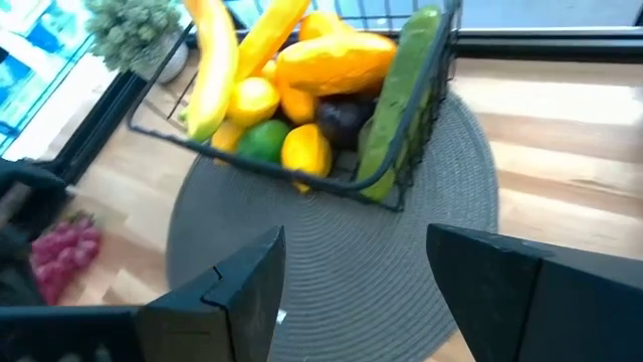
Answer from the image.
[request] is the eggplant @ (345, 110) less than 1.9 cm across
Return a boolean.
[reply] false
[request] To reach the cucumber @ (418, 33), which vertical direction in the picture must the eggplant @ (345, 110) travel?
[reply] up
